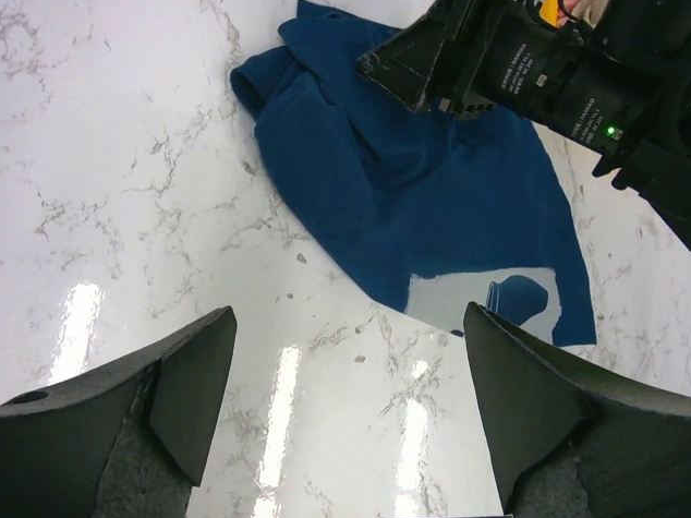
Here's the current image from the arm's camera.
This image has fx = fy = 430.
What depth does the camera see the point at (674, 158) at? Measure in cm. Tell me briefly. Depth: 22.8 cm.
What's the depth to the point at (243, 285)? Measure in cm. Tell me briefly. Maybe 34.7 cm.
I need the actual distance from the point at (219, 377) to the point at (518, 227), not the on-screen one. Measure in cm. Answer in a sentence. The distance is about 36.9 cm.
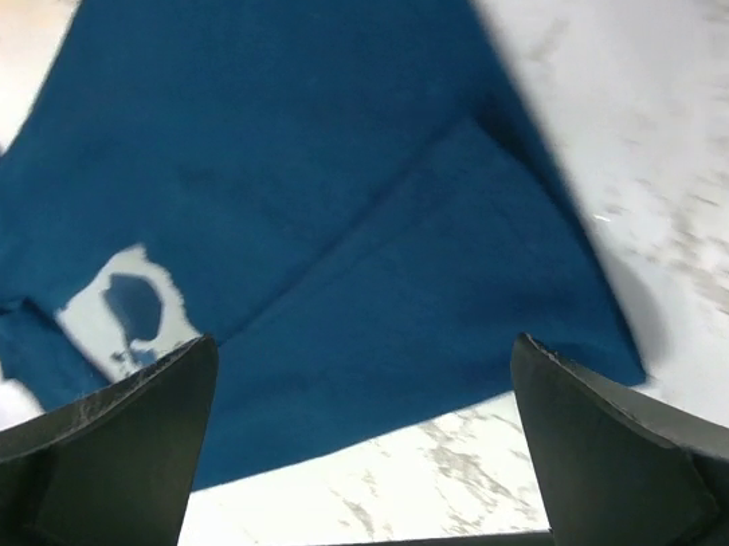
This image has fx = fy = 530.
What depth does the camera see the point at (106, 354) at? Measure in cm. Tell me briefly. Depth: 44.9 cm.
What's the depth to the point at (262, 391)? Measure in cm. Tell me briefly. Maybe 34.8 cm.
I need the actual distance from the point at (262, 391) to the point at (443, 420), not the on-screen one. Measure in cm. Answer in a sentence. The distance is about 13.1 cm.
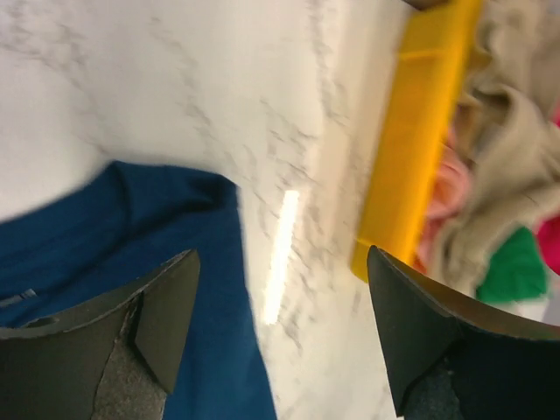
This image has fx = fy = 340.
What depth does the camera see the point at (467, 64) at? Measure in cm. Tell me briefly. Depth: 22.5 cm.
What's the depth to the point at (274, 44)? Measure in cm. Tell me briefly. Maybe 21.5 cm.
I need the actual distance from the point at (381, 391) to the point at (106, 333), not the on-screen one. Measure in cm. Answer in a sentence. The distance is about 39.5 cm.
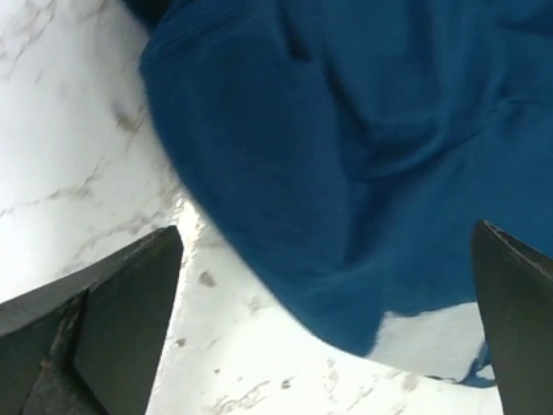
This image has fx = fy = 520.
What depth does the camera see the point at (54, 131) at? Measure in cm. Tell me briefly. Depth: 22.3 cm.
What's the depth to the point at (315, 264)? Measure in cm. Tell me briefly. Maybe 23.9 cm.
I need the actual distance from the point at (54, 131) to the point at (275, 351), not the on-screen one. Measure in cm. Answer in a sentence. The distance is about 16.0 cm.
